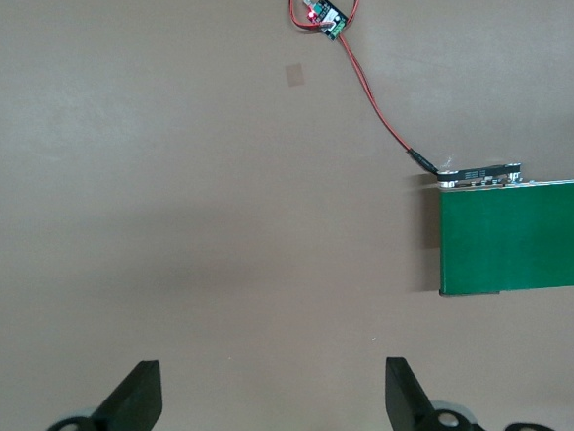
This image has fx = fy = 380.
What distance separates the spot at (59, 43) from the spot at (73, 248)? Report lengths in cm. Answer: Around 31.2cm, point to point.
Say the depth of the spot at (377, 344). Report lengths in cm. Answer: Approximately 63.2cm.
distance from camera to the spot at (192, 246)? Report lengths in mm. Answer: 619mm.
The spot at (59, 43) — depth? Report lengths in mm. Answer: Close to 568mm.
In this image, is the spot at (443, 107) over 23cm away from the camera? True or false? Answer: true
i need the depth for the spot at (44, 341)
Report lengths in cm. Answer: Somewhere near 67.2cm.
